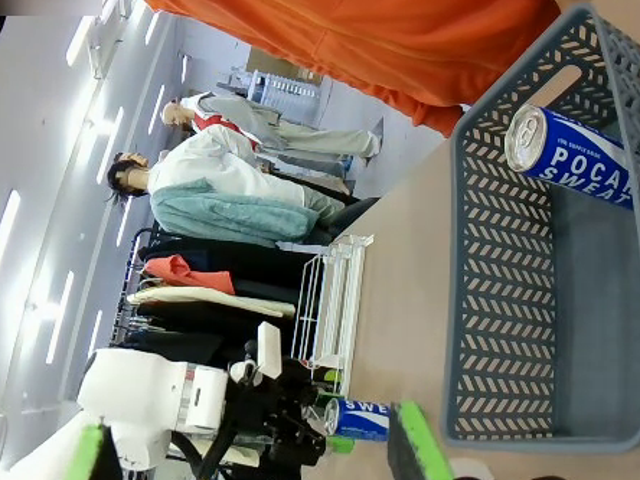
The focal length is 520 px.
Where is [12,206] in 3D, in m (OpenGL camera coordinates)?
(-1.935, 0.215, -2.894)

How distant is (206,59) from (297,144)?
9.846ft

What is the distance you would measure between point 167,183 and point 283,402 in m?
1.505

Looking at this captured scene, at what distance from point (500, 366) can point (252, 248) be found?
5.140 feet

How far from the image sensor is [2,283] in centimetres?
290.2

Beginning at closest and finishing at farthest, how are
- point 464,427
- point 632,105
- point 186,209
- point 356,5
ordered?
point 632,105
point 464,427
point 356,5
point 186,209

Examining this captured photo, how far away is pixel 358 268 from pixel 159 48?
15.763 feet

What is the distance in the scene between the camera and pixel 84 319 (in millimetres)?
4333

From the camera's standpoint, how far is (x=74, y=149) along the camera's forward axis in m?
3.705

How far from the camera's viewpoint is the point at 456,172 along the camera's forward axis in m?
0.491

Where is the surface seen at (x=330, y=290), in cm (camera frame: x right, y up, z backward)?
(2.7, -12.1, -124.8)

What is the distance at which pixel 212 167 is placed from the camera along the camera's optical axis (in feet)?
6.623

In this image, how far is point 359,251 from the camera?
1083 mm

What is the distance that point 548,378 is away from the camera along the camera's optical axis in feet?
1.518

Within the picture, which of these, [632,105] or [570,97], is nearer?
[632,105]

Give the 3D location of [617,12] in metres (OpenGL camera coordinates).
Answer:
(0.319, 0.236, -0.451)

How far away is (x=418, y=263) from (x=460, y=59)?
1.067 feet

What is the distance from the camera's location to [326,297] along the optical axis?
1.254m

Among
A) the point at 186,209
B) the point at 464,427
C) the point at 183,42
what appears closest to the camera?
the point at 464,427

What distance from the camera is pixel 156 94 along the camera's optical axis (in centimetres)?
511.0

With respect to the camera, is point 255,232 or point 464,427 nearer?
point 464,427

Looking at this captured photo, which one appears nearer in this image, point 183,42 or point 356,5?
point 356,5

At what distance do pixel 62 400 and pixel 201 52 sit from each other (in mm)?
3873
